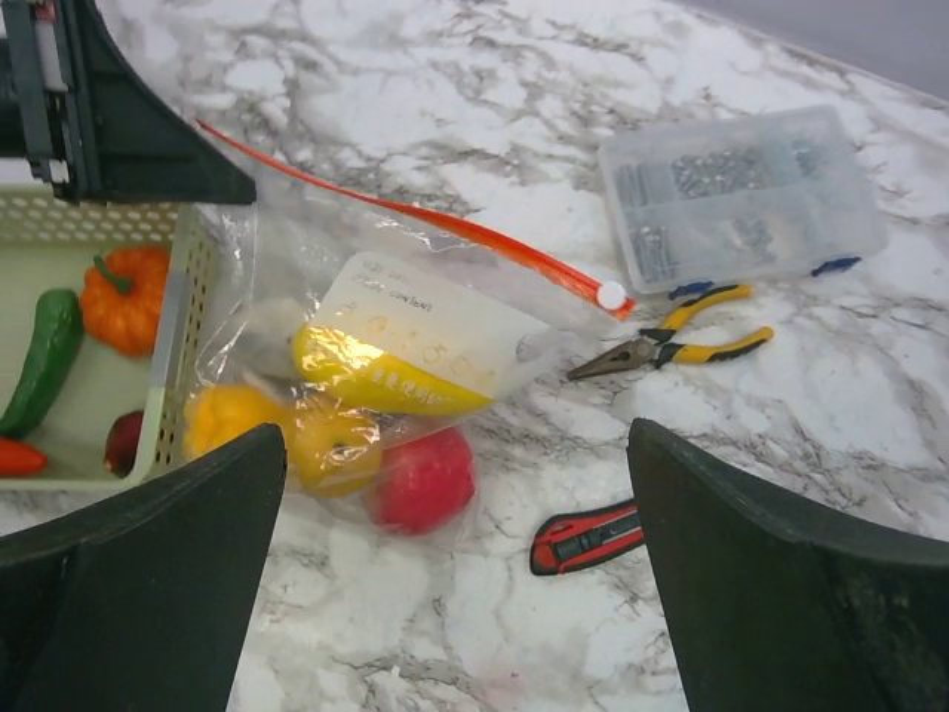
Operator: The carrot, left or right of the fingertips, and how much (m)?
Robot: left by 0.296
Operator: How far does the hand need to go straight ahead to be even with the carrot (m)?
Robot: 0.115
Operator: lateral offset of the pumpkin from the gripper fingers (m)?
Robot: left by 0.246
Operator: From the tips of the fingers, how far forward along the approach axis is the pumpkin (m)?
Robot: 0.223
